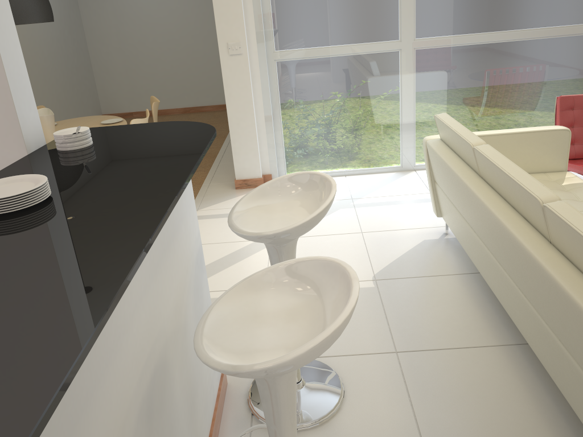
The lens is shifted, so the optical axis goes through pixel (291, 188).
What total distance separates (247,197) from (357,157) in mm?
3037

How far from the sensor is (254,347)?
1.26 metres

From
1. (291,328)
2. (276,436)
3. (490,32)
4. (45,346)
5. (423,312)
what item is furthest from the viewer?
(490,32)

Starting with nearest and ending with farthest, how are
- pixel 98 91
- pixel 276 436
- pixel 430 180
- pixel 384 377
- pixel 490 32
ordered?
pixel 276 436, pixel 384 377, pixel 430 180, pixel 490 32, pixel 98 91

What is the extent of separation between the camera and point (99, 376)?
1075mm

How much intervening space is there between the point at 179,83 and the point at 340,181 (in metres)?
4.90

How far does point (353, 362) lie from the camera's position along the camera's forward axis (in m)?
2.49

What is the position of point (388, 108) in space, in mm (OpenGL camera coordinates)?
(938, 772, -4871)

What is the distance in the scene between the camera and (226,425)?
7.16ft

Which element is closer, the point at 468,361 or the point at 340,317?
the point at 340,317

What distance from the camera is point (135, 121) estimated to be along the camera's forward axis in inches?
164

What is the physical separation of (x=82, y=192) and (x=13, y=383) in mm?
851

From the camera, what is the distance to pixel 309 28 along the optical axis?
15.1 ft

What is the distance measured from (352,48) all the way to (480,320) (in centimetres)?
284

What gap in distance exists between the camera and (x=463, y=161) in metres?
2.92

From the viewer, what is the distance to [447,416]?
2.13 m

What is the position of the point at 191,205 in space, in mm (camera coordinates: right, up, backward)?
(-401, -65, -2010)

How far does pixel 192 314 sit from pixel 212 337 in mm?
620

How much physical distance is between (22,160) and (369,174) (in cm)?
362

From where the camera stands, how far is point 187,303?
6.04 ft

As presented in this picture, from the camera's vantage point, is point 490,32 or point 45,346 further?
point 490,32

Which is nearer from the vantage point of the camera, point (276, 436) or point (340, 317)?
point (340, 317)

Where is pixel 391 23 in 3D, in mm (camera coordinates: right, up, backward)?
(917, 1508, -4599)
